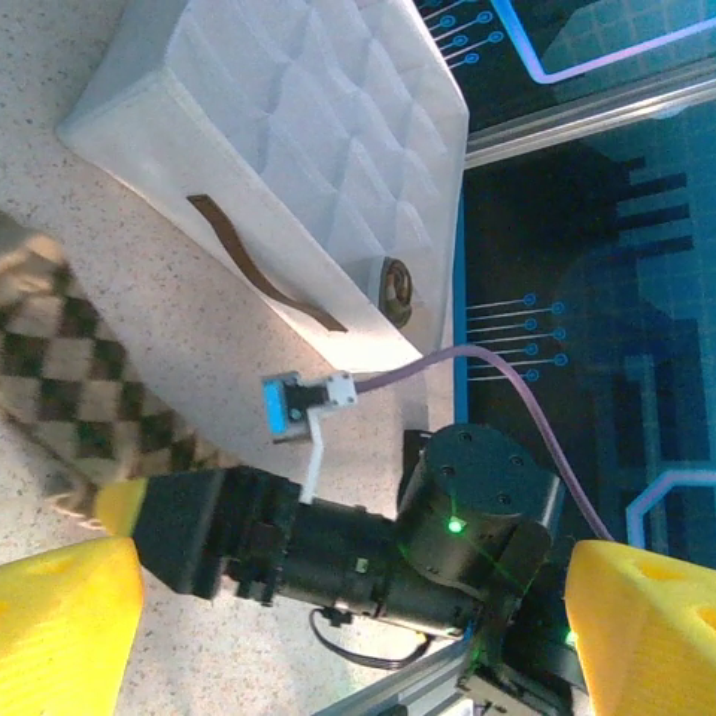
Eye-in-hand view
Moving straight along its axis, the tool tip reaches the level of the white quilted box at 316,115 after 0.40 m.
The planar move that aligns the end effector with the white quilted box at 316,115 is 0.03 m left and 0.04 m up.
